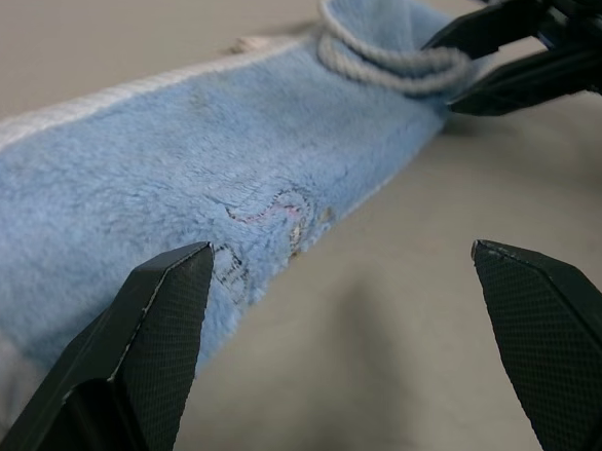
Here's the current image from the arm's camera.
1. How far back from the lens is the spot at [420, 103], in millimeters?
222 millimeters
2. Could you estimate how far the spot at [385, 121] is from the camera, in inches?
7.9 inches
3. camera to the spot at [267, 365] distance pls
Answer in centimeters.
12.7 centimeters
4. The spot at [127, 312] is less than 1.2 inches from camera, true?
Nope
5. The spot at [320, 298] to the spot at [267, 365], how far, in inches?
1.3 inches
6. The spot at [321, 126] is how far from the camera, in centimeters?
18.2 centimeters
